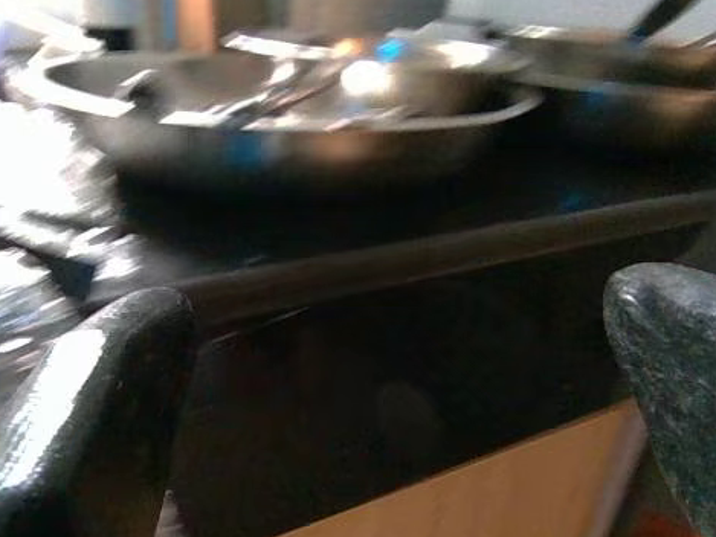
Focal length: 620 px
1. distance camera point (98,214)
15.2 centimetres
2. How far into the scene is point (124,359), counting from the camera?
6.9 centimetres
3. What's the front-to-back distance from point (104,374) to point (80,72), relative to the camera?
17.8 centimetres
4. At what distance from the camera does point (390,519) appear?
26.1 centimetres
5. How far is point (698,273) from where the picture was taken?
9.0 centimetres
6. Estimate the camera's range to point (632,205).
24.2 centimetres
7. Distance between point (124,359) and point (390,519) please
21.9 centimetres
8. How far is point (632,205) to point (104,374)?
22.3 centimetres
